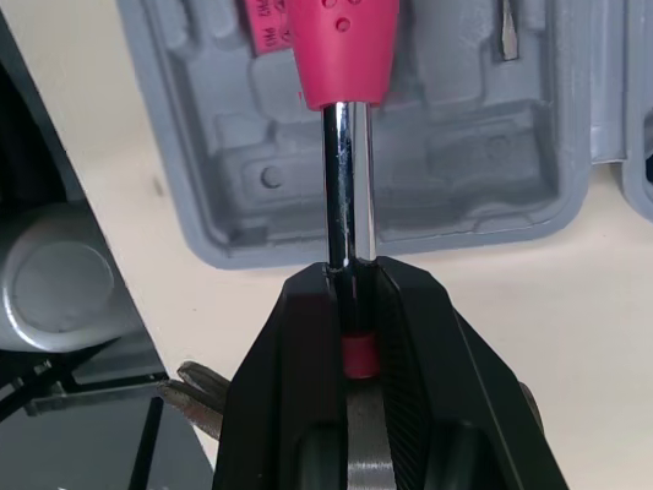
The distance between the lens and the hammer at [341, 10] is 9 cm.
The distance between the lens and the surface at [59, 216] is 28 cm.
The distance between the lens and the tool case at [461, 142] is 14 cm.
